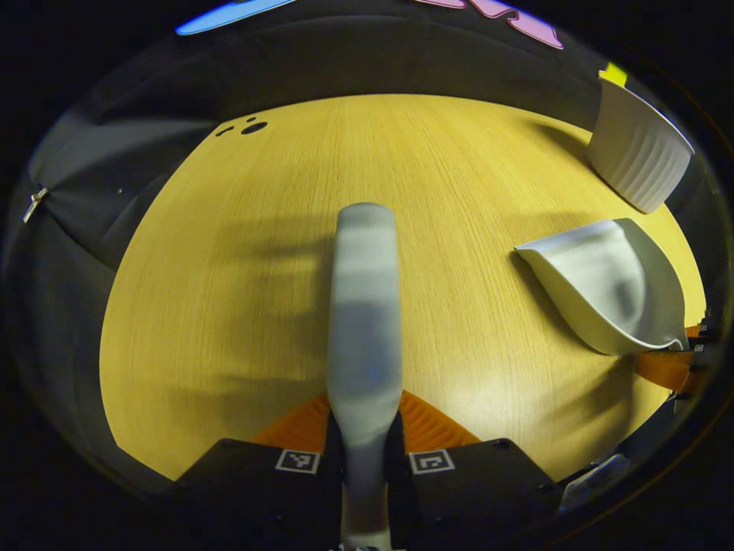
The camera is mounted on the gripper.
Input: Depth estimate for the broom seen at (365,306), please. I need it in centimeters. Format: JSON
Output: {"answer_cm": 11.5}
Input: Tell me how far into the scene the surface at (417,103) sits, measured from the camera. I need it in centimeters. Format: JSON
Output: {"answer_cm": 35.4}
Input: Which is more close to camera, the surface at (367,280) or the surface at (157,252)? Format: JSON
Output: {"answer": "surface at (367,280)"}
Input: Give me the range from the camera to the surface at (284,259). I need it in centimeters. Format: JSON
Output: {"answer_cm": 19.9}
